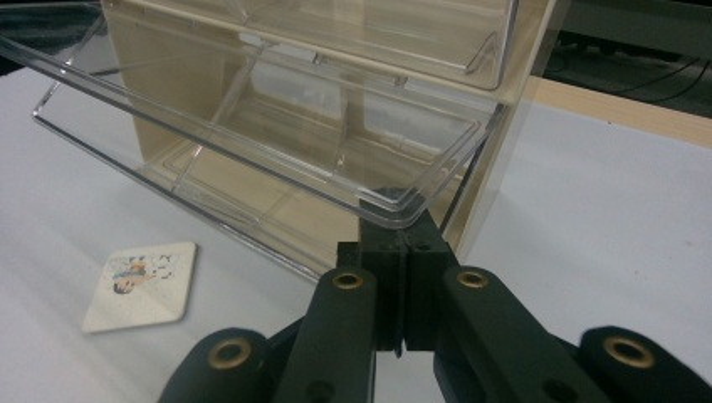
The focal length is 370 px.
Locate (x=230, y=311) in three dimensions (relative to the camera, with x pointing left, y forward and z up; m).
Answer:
(0.075, 0.219, -0.067)

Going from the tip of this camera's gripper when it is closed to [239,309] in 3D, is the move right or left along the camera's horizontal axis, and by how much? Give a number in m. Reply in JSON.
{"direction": "left", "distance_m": 0.079}

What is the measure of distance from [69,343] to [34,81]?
379 mm

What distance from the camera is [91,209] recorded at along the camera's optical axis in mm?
282

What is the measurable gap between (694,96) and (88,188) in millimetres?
2117

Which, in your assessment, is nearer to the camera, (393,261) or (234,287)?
(393,261)

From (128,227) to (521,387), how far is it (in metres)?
0.291

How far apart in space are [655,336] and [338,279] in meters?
0.222

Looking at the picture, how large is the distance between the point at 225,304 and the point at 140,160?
17.8 centimetres

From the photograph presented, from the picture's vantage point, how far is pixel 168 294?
22.3 cm

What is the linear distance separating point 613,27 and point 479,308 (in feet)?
6.035

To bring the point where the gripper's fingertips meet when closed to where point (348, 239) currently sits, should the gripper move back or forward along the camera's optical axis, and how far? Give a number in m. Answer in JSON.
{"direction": "forward", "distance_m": 0.138}

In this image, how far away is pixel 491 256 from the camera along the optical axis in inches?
9.54

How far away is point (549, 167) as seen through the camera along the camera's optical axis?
300 millimetres

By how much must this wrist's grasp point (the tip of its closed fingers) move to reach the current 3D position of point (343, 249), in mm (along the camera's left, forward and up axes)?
(12, -19, -6)

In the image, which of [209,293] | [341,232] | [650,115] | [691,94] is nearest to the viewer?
[209,293]

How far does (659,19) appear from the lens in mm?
1343

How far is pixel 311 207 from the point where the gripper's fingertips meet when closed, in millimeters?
164

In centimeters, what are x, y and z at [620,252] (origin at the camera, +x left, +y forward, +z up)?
(-17.7, 24.2, -3.5)

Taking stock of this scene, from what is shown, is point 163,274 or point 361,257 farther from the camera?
point 163,274

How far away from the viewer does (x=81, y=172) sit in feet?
1.026

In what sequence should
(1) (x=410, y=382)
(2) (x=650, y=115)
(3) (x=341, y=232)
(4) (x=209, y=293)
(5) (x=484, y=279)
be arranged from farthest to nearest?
(2) (x=650, y=115)
(3) (x=341, y=232)
(4) (x=209, y=293)
(1) (x=410, y=382)
(5) (x=484, y=279)

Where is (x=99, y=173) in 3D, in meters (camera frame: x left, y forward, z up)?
(0.219, 0.311, 0.023)

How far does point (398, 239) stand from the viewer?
8.8 cm

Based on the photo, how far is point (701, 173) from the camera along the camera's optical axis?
288 mm

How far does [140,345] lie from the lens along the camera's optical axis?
0.678 ft

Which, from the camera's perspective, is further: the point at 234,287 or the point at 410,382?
the point at 234,287
